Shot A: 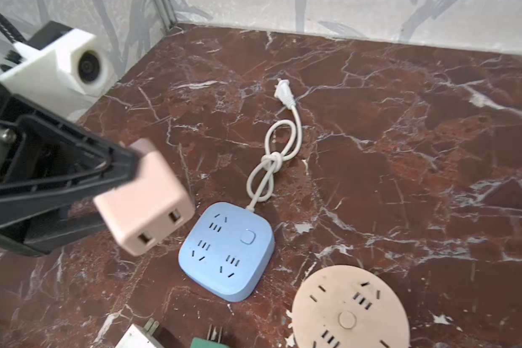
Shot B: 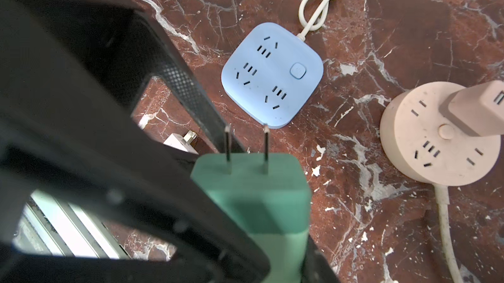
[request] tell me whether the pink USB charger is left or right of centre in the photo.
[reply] right
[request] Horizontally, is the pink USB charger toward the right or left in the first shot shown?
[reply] left
